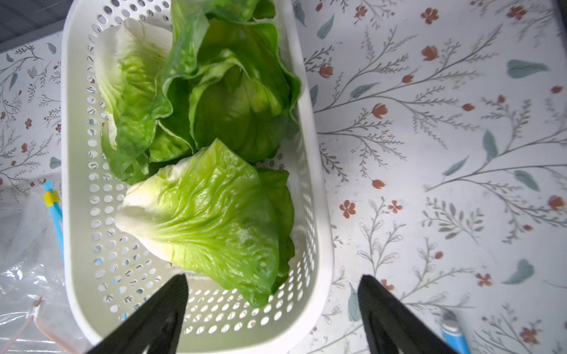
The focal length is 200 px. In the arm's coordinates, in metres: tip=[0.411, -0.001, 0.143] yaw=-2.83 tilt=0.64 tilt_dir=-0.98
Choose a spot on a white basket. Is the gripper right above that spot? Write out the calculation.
White basket: pixel (115, 273)
Going straight down, the gripper lands at: (299, 243)
Offset right in the picture ≈ -0.190 m
Offset up in the picture ≈ -0.030 m
Picture right, in the arm's axes = (cos(yaw), sin(yaw)) = (cos(-2.83), sin(-2.83)) = (-0.952, -0.307)
Picture up, in the arm's axes = (-sin(yaw), cos(yaw)) = (0.307, -0.952)
Move = offset right × picture right + offset up × picture up = -0.190 × (-0.952, -0.307) + (-0.030) × (0.307, -0.952) = (0.172, 0.087) m
Target = tip + move = (0.411, -0.001) + (0.172, 0.087) = (0.583, 0.086) m
Length of the move = √(0.172² + 0.087²) = 0.193 m
Lined up (within 0.02 m)? 0.193 ≥ 0.02, so no
